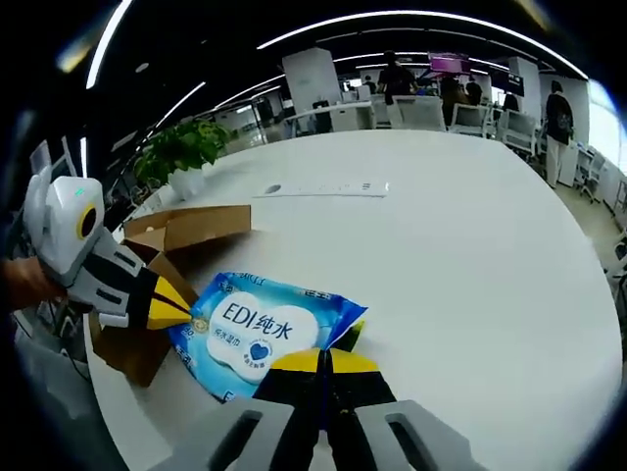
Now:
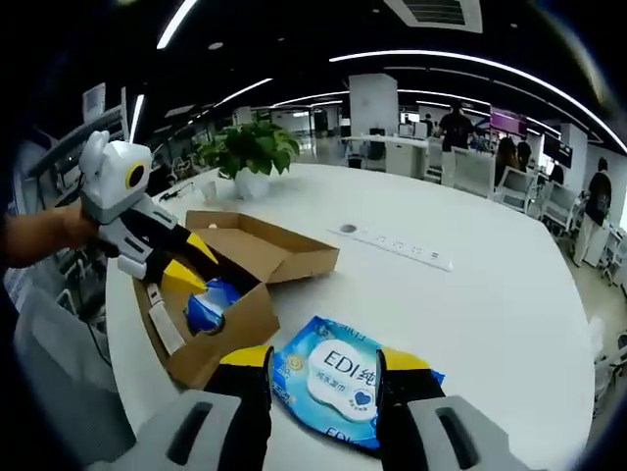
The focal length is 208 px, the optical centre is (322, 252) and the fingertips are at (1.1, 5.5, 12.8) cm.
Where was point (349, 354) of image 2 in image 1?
[248, 303]
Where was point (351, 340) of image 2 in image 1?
[253, 288]
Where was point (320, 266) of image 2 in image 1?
[228, 226]
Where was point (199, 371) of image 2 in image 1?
[126, 353]
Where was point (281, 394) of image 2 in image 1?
[184, 358]
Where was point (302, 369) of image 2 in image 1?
[207, 331]
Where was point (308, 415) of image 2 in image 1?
[207, 379]
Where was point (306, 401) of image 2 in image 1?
[206, 363]
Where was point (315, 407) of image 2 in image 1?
[214, 369]
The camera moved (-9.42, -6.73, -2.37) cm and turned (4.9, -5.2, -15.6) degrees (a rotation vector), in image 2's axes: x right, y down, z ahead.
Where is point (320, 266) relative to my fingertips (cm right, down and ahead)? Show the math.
In image 1: (228, 226)
Lens distortion: too large to triangulate
Depth ≈ 31.2 cm
Right of the camera = (x - centre x) * depth / focal length = (320 - 322) * 31.2 / 208 = -0.3 cm
Down from the camera = (y - centre y) * depth / focal length = (266 - 252) * 31.2 / 208 = 2.1 cm
Offset = (right, down, depth) - fingertips = (-0.3, 2.1, 31.2) - (1.1, 5.5, 12.8) = (-1.4, -3.4, 18.4) cm
Between the fingers? no
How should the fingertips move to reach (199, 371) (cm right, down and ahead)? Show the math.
In image 1: (126, 353)
Lens distortion: too large to triangulate
Depth ≈ 17.2 cm
Right of the camera ≈ -13.6 cm
Down from the camera ≈ 13.2 cm
Offset = (right, down, depth) - fingertips = (-13.6, 13.2, 17.2) - (1.1, 5.5, 12.8) = (-14.7, 7.7, 4.4) cm
Between the fingers? no
